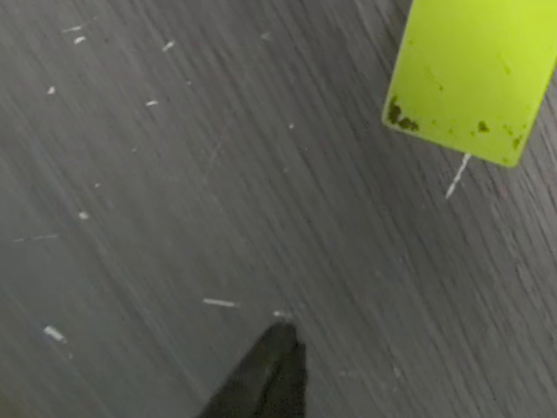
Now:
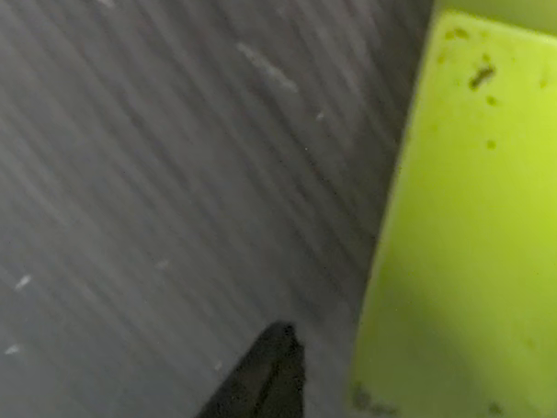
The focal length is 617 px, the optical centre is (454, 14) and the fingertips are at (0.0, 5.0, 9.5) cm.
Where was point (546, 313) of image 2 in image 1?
[519, 46]
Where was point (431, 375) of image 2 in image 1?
[441, 95]
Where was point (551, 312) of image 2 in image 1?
[522, 45]
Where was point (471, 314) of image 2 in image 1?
[471, 44]
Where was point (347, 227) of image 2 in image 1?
[391, 12]
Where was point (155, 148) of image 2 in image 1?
out of view
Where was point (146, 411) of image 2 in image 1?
[236, 164]
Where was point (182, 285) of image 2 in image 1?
[276, 54]
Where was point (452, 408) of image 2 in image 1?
[454, 124]
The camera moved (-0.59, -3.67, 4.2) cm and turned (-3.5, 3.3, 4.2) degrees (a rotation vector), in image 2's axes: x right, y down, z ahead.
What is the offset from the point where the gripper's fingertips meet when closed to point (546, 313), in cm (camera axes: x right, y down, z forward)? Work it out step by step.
In image 1: (519, 46)
Lens distortion: small
Without the rotation = (519, 46) rotated by (3.5, -3.3, -4.2) degrees = (484, 5)
Parallax in y = 5 - 313 = -308 px
Pixels from centre = 5 - 14 = -9 px
Depth = (focal length * move down - pixels from centre * move ahead) / parallax = (617 * (-3.67) - (-9) * 4.2) / (-308) = (-2264.39 - (-37.8)) / (-308) = -2226.59 / (-308) = 7.2 cm
Right of the camera: about 1.1 cm
Down from the camera: about 3.3 cm
From the fingertips = (right, down, depth) - fingertips = (1.1, 3.3, 7.2) - (0.0, 5.0, 9.5) = (1.1, -1.7, -2.3) cm
Between the fingers? no
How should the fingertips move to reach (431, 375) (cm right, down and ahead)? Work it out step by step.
In image 1: (441, 95)
Lens distortion: small
Without the rotation = (441, 95) rotated by (3.5, -3.3, -4.2) degrees = (410, 59)
Parallax in y = 59 - 375 = -316 px
Pixels from centre = 59 - 14 = 45 px
Depth = (focal length * move down - pixels from centre * move ahead) / parallax = (617 * (-3.67) - 45 * 4.2) / (-316) = (-2264.39 - 189) / (-316) = -2453.39 / (-316) = 7.8 cm
Right of the camera: about -0.3 cm
Down from the camera: about 4.3 cm
From the fingertips = (right, down, depth) - fingertips = (-0.3, 4.3, 7.8) - (0.0, 5.0, 9.5) = (-0.3, -0.7, -1.7) cm
Between the fingers? maybe
